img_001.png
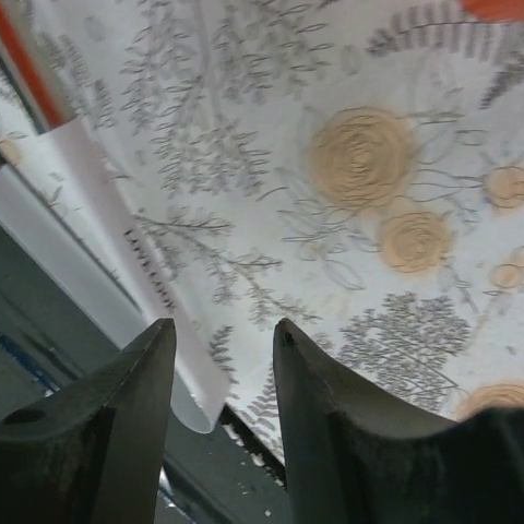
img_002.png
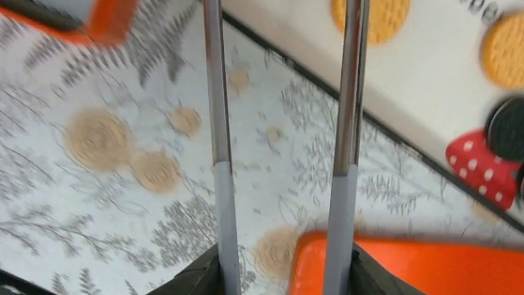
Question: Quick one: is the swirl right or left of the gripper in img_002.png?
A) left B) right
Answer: A

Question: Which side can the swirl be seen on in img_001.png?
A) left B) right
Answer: B

